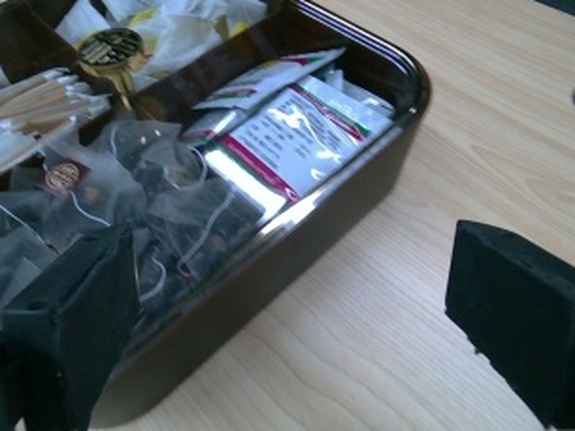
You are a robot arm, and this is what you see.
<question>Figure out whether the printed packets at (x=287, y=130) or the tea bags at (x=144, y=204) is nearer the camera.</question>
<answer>tea bags</answer>
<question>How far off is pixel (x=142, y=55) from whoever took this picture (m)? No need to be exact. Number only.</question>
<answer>0.20</answer>
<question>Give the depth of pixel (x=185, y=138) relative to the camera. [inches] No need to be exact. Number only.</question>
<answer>9</answer>
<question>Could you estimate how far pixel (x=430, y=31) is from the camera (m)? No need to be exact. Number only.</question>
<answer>0.35</answer>
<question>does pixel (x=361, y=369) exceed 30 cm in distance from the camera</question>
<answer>no</answer>
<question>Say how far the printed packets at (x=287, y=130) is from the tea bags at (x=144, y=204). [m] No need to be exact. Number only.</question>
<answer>0.08</answer>
